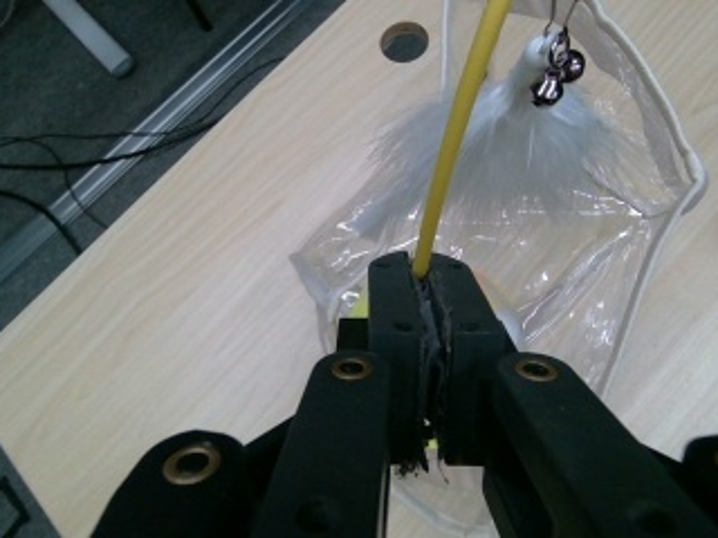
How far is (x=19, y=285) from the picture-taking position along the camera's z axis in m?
1.245

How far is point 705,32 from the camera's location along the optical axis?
0.447 m

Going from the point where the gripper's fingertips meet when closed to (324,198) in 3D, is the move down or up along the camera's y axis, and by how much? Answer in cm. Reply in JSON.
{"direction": "up", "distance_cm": 7.5}

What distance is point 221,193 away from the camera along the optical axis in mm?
488

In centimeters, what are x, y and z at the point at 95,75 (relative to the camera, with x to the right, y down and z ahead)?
(-73.4, -54.1, 137.1)

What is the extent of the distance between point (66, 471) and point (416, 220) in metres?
0.390

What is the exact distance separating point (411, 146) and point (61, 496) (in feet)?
1.479

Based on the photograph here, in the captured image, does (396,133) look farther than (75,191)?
No

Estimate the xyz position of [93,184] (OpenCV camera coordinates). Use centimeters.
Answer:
(-69.1, -21.9, 128.2)

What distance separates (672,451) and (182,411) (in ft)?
1.335

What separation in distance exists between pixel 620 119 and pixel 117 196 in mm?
1191

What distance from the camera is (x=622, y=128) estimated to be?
1.423ft

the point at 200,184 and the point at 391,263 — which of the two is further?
the point at 200,184

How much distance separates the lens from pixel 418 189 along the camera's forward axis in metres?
0.448

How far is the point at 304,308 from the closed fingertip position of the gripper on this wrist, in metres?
0.339

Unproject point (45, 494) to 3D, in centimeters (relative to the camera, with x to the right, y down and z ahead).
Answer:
(-28.1, 20.3, 44.3)

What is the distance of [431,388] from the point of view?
91mm

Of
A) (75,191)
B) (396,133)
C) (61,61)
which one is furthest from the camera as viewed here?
(61,61)

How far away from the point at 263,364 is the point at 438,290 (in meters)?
0.357

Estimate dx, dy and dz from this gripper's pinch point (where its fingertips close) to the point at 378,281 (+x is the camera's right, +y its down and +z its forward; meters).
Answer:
(-0.008, -0.005, 0.005)

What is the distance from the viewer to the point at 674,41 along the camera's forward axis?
1.475ft

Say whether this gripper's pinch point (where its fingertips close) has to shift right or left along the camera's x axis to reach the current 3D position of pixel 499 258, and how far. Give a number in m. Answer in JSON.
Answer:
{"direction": "right", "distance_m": 0.111}

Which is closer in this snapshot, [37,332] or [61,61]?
[37,332]

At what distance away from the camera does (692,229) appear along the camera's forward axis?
16.04 inches

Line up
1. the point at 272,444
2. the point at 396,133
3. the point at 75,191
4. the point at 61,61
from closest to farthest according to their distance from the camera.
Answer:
the point at 272,444 < the point at 396,133 < the point at 75,191 < the point at 61,61

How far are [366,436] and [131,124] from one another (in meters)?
1.448

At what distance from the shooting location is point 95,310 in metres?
0.479
